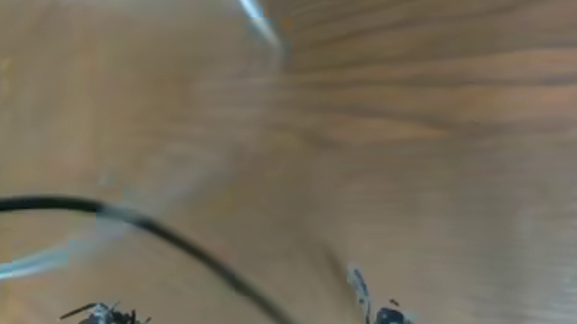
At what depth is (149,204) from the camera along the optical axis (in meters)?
0.513

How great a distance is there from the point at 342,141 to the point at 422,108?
57 millimetres

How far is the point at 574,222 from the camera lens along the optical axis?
0.235 meters

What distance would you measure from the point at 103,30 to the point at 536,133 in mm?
488

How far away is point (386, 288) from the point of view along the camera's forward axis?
0.305 m

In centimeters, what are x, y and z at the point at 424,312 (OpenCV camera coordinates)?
(6.6, 7.4, 28.7)

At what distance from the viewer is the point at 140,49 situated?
21.02 inches

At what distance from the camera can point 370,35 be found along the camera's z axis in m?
0.316

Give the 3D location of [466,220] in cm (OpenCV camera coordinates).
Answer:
(8.1, 2.7, 27.1)

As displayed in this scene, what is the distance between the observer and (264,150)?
0.386 meters

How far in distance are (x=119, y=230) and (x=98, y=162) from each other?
90mm

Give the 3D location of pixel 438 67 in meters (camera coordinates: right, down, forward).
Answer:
(0.072, -0.046, 0.283)

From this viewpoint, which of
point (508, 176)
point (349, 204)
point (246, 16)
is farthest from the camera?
point (246, 16)

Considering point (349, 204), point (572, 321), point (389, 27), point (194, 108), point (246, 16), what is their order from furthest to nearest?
point (194, 108) > point (246, 16) > point (349, 204) > point (389, 27) > point (572, 321)

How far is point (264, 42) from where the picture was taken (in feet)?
1.273

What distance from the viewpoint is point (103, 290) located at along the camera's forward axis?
59.4 cm

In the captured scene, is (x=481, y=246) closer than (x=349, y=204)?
Yes

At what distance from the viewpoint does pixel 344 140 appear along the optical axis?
0.330 metres

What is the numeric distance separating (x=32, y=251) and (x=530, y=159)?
2.424ft

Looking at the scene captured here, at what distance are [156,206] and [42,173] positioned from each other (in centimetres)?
34.4

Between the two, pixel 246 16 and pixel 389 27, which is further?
pixel 246 16

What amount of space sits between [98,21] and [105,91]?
8.5 centimetres

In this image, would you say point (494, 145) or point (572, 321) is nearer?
point (572, 321)
